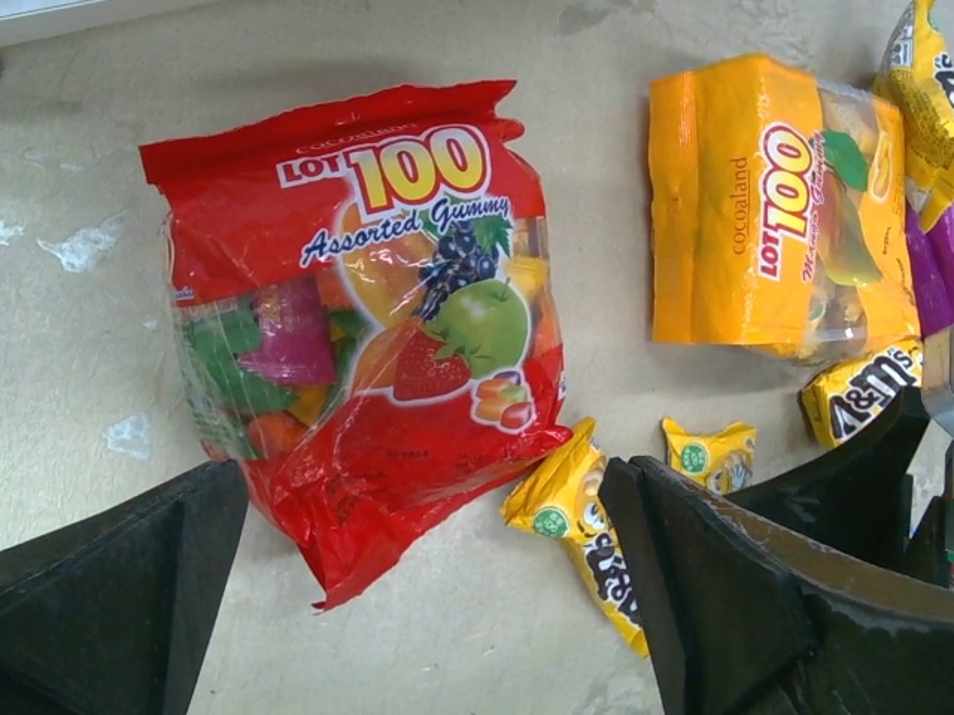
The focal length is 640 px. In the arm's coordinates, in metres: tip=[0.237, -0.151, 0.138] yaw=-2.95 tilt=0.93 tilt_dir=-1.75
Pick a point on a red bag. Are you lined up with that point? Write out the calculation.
Red bag: pixel (373, 356)
Spot straight below the gripper: (342, 439)
Error right in the picture ~ 0.003 m
Error up in the picture ~ 0.027 m
Picture right, in the arm's axes = (cos(yaw), sin(yaw)) = (cos(-2.95), sin(-2.95)) = (-0.982, -0.190)
Picture up, in the arm's axes = (-sin(yaw), cos(yaw)) = (0.190, -0.982)
Move = error right * picture right + error up * picture up = 0.003 * (-0.982, -0.190) + 0.027 * (0.190, -0.982) = (0.002, -0.027) m
Target = tip + move = (0.237, -0.151) + (0.002, -0.027) = (0.239, -0.178) m
Length of the move = sqrt(0.002**2 + (-0.027)**2) = 0.027 m
Lined up (within 0.02 m)? 0.027 >= 0.02, so no
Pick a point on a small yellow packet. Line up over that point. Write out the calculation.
Small yellow packet: pixel (711, 458)
Spot straight below the gripper: (342, 439)
Error right in the picture ~ 0.211 m
Error up in the picture ~ -0.025 m
Picture right, in the arm's axes = (cos(yaw), sin(yaw)) = (cos(-2.95), sin(-2.95)) = (-0.982, -0.190)
Picture up, in the arm's axes = (-sin(yaw), cos(yaw)) = (0.190, -0.982)
Move = error right * picture right + error up * picture up = 0.211 * (-0.982, -0.190) + (-0.025) * (0.190, -0.982) = (-0.212, -0.016) m
Target = tip + move = (0.237, -0.151) + (-0.212, -0.016) = (0.025, -0.167) m
Length of the move = sqrt((-0.212)**2 + (-0.016)**2) = 0.213 m
Lined up before the move (within 0.02 m)? 0.213 >= 0.02, so no
